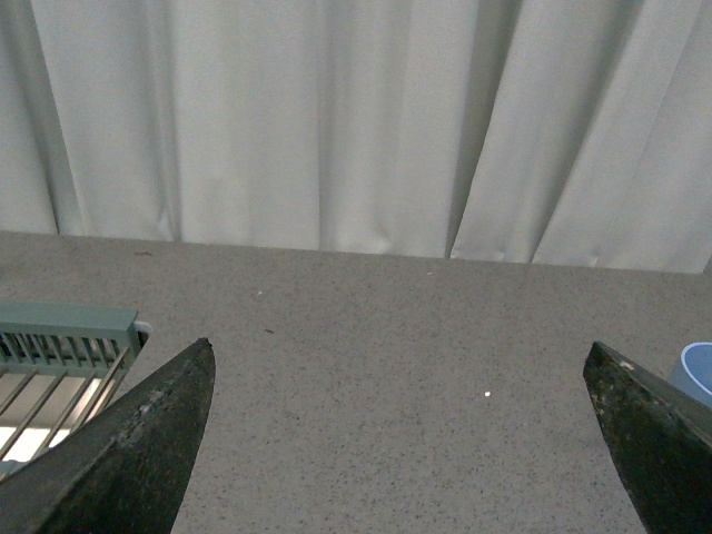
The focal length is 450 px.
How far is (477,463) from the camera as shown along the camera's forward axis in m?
0.389

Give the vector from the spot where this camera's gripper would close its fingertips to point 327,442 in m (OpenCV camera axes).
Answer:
(-0.035, 0.132, 0.295)

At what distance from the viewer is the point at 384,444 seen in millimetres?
400

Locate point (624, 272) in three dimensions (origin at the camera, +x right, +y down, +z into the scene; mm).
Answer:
(412, -3, 673)

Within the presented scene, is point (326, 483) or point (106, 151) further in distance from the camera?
point (106, 151)

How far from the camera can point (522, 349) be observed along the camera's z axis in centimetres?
51.4

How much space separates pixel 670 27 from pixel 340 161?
404mm

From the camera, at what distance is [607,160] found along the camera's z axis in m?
0.575

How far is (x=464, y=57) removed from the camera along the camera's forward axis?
513 mm

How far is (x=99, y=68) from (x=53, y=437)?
1.390 feet

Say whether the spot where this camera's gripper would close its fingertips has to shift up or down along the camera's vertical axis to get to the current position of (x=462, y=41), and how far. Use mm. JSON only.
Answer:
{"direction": "up", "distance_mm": 284}

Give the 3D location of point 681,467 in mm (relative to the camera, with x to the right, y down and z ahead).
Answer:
(54, 32, 73)

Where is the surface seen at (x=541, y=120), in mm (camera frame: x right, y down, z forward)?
(233, -192, 553)

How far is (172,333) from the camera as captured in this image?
50.5cm

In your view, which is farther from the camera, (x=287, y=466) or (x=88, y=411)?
(x=88, y=411)

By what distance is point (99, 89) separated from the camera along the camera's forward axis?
54.7 centimetres

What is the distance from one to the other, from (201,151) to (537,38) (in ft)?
1.425

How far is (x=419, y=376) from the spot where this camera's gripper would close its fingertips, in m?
0.384

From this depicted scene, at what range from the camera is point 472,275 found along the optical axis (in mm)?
641

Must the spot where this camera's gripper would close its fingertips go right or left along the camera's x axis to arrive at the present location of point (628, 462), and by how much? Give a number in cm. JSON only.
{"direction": "right", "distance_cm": 4.3}

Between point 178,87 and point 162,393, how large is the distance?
0.564m

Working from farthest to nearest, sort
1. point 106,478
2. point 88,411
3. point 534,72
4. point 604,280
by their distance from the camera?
point 604,280 > point 534,72 > point 88,411 > point 106,478

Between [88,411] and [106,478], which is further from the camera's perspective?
[88,411]

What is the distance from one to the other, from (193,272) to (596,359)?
0.577m

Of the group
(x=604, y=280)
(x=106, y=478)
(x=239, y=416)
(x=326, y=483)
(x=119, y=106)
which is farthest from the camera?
(x=604, y=280)

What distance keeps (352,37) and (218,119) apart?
19.5cm

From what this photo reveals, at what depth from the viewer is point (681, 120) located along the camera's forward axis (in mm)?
559
